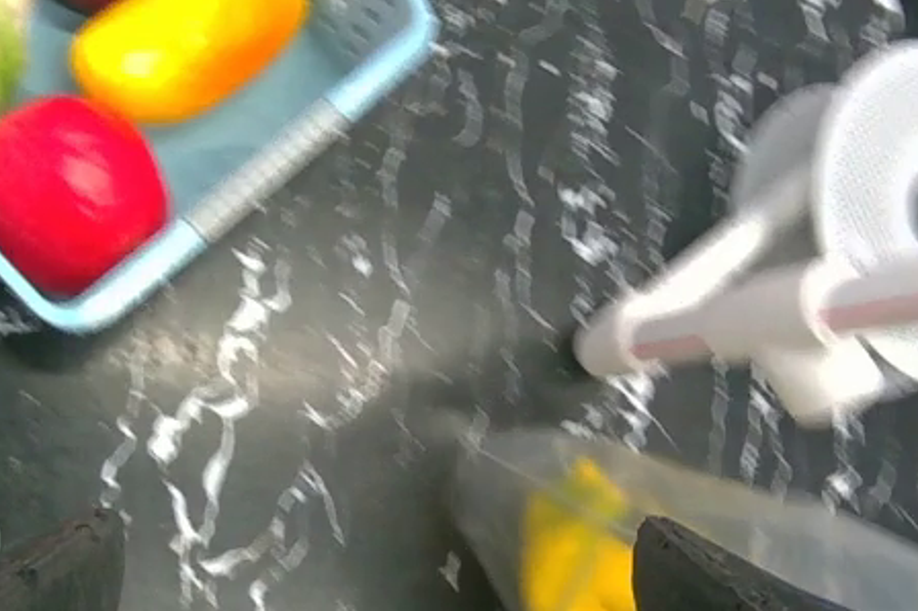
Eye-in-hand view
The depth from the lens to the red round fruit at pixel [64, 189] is 13.0 in.
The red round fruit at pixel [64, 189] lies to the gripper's left.
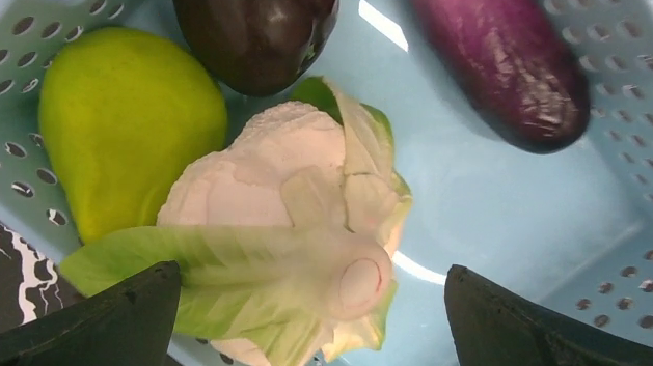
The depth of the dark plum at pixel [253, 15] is 6.1 in.
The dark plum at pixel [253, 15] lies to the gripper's left.
